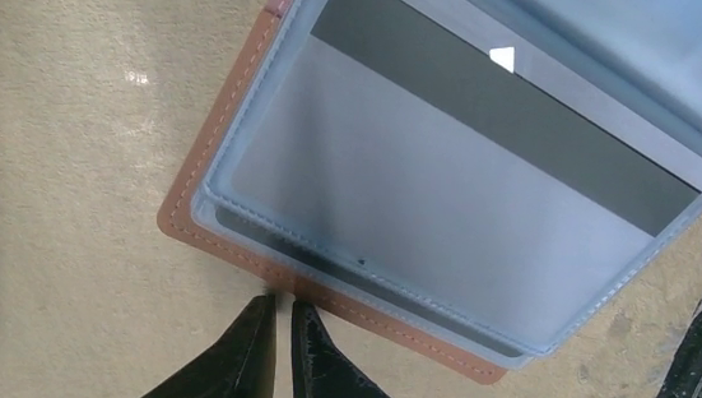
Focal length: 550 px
Prompt: Nearer to camera: the point at (407,331), or the point at (268,142)? Reply in plain English.
Response: Between the point at (407,331) and the point at (268,142), the one closer to the camera is the point at (268,142).

Prompt: what is distance of the point at (412,294) to the camera
In m, please. A rough figure will do. Reply in plain English.
Response: The z-distance from the camera to the point at (412,294) is 0.14 meters.

Prompt: Is the point at (42,282) in excess of 0.062 meters from the lens? Return a boolean.
Response: true

Prompt: The point at (98,262) vs the point at (488,74): is the first one nearer the camera? Return a boolean.
Response: false

Prompt: From the camera, how far is the point at (303,362) in m? A rough figure will do. Reply in plain English.
Response: Measured from the camera, the point at (303,362) is 0.09 meters away.

Prompt: How far do you reckon the point at (303,362) is from the point at (412,294) in m? A rough figure will do. Reply in plain English.
Response: The distance of the point at (303,362) from the point at (412,294) is about 0.05 meters.

